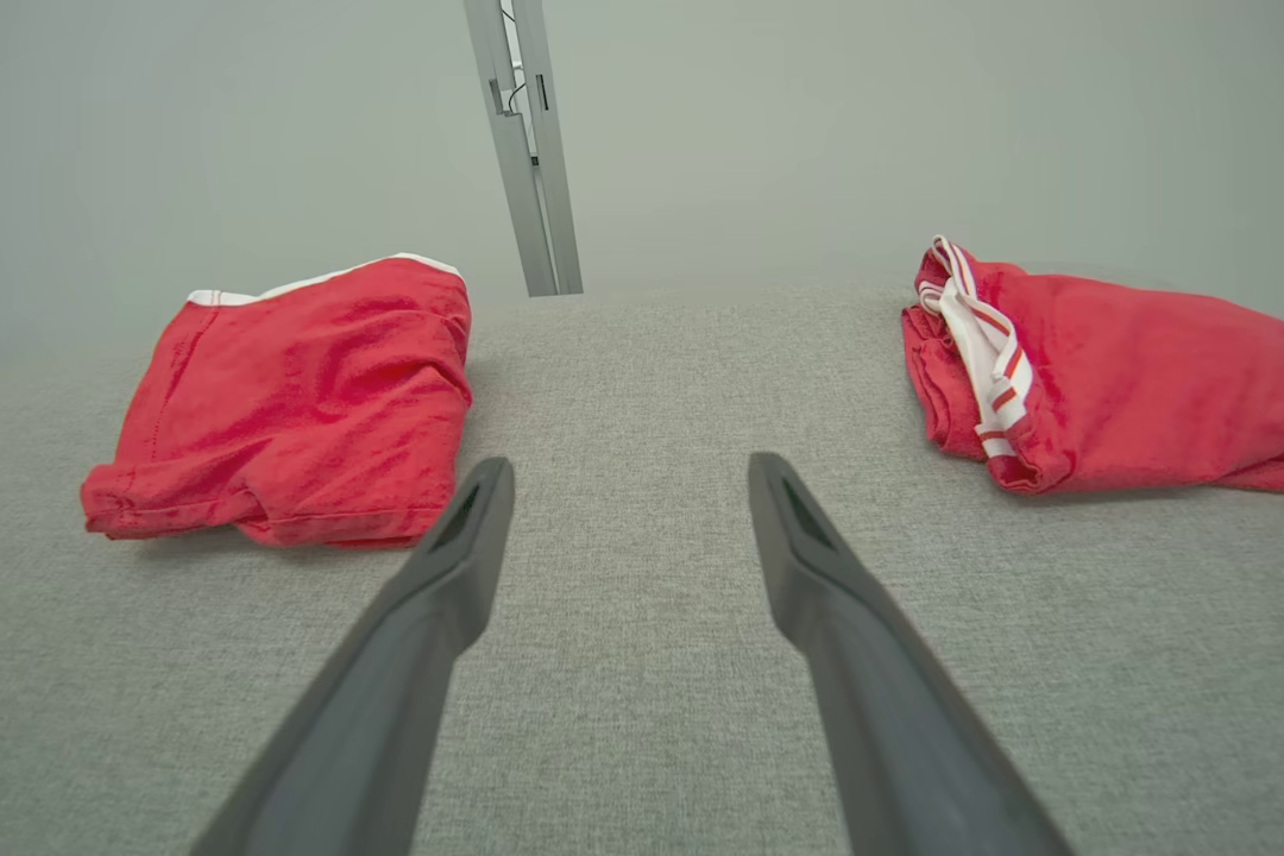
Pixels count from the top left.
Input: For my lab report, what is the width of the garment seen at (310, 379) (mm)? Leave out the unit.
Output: 164
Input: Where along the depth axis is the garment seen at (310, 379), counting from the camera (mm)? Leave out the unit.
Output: 278
